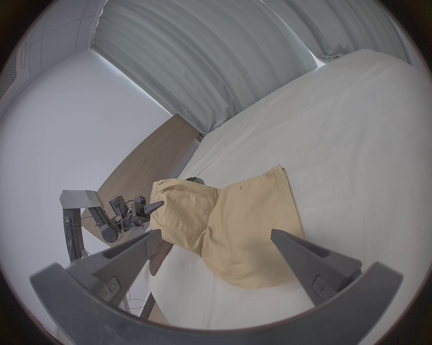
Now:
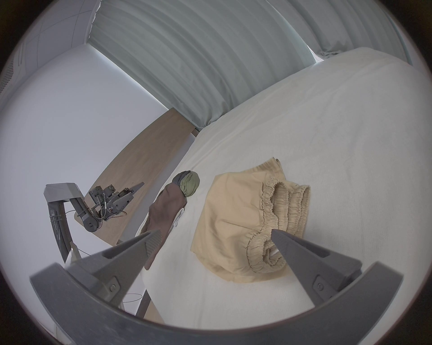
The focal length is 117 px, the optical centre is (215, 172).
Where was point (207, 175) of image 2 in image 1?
[213, 182]
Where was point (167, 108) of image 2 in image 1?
[171, 114]
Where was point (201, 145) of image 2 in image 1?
[205, 151]
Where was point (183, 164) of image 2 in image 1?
[188, 170]
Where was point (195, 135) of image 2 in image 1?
[199, 141]
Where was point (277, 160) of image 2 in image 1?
[282, 168]
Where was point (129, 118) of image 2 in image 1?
[134, 124]
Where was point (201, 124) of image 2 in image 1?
[206, 130]
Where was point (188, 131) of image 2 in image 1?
[192, 137]
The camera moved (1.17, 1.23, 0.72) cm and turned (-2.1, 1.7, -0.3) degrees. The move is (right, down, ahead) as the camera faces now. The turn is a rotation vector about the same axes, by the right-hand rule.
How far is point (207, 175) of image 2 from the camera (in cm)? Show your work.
In image 1: (213, 182)
Lens distortion: small
Without the rotation = (213, 182) rotated by (2.1, -1.7, 0.3) degrees = (209, 178)
Disparity in y = 178 - 175 = 3 px, too small to triangulate
Depth by eye: about 52.4 cm
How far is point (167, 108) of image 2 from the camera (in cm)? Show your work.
In image 1: (171, 114)
Lens distortion: too large to triangulate
Depth by eye: about 130.4 cm
